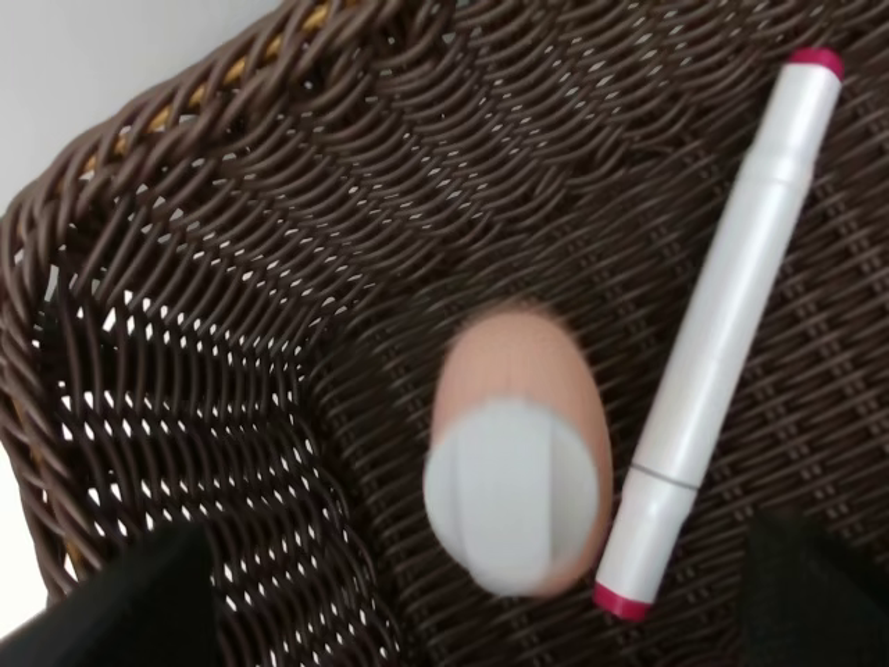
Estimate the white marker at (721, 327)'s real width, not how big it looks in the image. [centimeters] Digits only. 1.8
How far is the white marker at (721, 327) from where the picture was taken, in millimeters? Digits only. 217
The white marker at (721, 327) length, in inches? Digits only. 6.1
